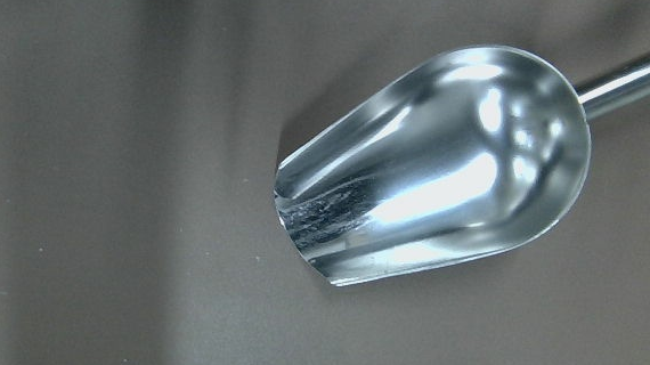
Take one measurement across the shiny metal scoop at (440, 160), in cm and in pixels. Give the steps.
Actual span ≈ 14.7 cm
Edge pixels: (275, 202), (588, 124)
Span in the image = √((588 - 275)² + (202 - 124)²) = 323 px
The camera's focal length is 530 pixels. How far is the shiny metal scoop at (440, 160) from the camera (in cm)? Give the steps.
Depth = focal length · actual span / span in the image = 530 · 14.7 / 323 = 24.1 cm
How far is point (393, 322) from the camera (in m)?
0.29
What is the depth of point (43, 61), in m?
0.26
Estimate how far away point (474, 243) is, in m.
0.26
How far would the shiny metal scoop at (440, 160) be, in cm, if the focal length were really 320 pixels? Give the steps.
Depth = focal length · actual span / span in the image = 320 · 14.7 / 323 = 14.6 cm
